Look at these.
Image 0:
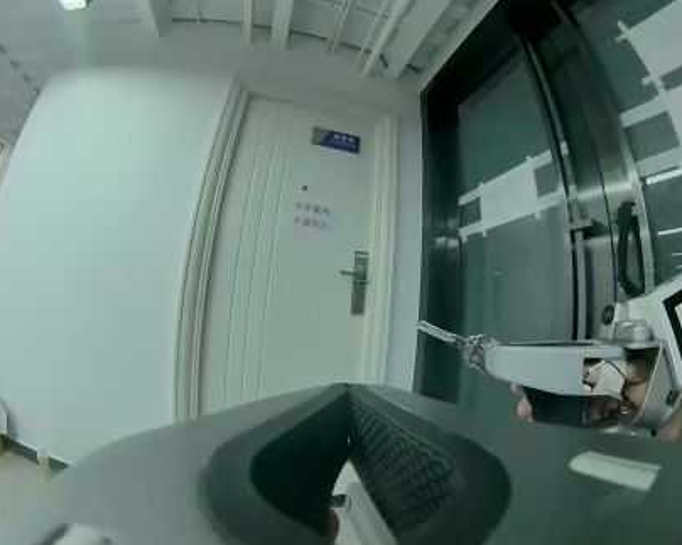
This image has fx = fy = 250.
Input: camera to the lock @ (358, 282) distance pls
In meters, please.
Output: 1.34 m
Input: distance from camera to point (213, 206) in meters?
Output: 1.16 m
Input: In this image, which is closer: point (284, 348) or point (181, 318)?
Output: point (181, 318)
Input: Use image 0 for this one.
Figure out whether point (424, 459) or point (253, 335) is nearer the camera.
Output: point (424, 459)
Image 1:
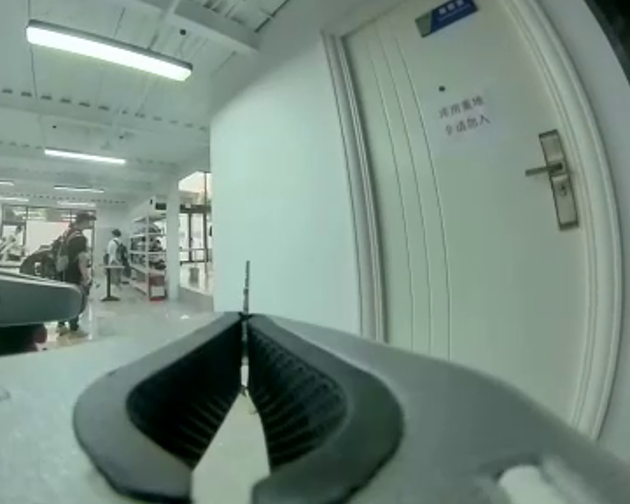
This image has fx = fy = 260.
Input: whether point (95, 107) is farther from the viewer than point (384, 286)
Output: yes
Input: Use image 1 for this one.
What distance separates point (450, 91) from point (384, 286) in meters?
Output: 0.90 m
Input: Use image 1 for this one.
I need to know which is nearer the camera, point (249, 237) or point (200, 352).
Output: point (200, 352)
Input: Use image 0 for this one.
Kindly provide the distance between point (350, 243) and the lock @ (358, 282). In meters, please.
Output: 0.21 m
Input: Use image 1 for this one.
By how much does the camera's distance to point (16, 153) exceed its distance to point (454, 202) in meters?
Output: 1.32 m
